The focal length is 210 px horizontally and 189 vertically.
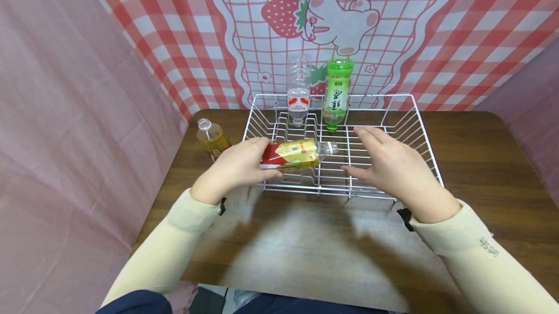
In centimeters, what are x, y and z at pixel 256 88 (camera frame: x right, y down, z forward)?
(-5.8, -24.2, 68.0)

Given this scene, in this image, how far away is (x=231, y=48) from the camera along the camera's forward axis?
553mm

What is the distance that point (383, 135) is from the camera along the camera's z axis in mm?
343

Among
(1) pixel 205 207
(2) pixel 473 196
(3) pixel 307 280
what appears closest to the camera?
(1) pixel 205 207

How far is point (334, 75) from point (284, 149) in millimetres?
275

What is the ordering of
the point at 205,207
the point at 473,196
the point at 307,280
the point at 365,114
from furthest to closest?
the point at 365,114 → the point at 473,196 → the point at 307,280 → the point at 205,207

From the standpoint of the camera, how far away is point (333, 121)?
0.61 metres

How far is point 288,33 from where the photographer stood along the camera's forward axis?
50.0cm

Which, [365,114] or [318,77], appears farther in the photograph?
[365,114]

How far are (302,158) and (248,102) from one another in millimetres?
425

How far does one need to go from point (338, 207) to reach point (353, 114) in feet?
1.28

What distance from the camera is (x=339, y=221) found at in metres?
0.52

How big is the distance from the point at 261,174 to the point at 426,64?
53.3 centimetres

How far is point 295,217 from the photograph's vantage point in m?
0.53

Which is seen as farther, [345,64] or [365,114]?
[365,114]

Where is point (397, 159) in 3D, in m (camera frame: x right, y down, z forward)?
(0.180, 0.006, 0.310)

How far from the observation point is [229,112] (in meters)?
0.79

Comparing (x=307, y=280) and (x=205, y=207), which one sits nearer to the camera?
(x=205, y=207)

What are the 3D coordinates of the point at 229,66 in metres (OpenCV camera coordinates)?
(-0.128, -0.285, 0.606)

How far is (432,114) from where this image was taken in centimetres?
67.4

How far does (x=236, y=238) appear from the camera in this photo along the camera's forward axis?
520 mm

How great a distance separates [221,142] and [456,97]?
0.71 m

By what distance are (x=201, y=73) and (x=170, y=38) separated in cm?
12.4
